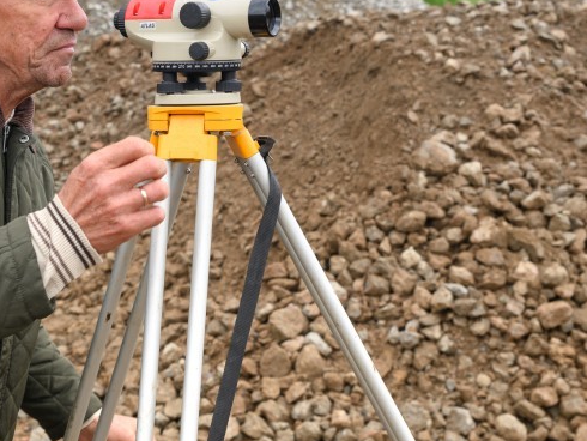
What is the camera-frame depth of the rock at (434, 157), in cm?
560.5
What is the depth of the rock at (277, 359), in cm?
487.1
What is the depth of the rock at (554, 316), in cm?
477.7
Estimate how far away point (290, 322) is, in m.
5.012
